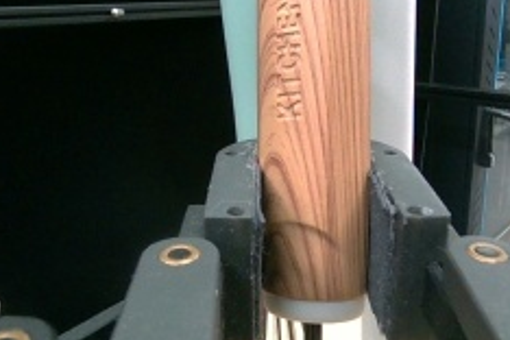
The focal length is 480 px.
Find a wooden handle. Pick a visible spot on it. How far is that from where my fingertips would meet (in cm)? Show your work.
Where the fingertips would meet: at (317, 194), depth ≈ 11.2 cm
Wooden handle: at (314, 33), depth ≈ 9.1 cm
Forward = object depth − fingertip depth = 9.1 − 11.2 = -2.1 cm
Right of the fingertips ≈ -0.2 cm
Down from the fingertips ≈ -3.2 cm
Total distance = √(forward² + right² + down²) = √((-2.1)² + (-0.2)² + (-3.2)²) = 3.8 cm
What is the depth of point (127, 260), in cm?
128.4
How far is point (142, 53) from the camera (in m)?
1.17
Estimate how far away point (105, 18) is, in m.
1.04
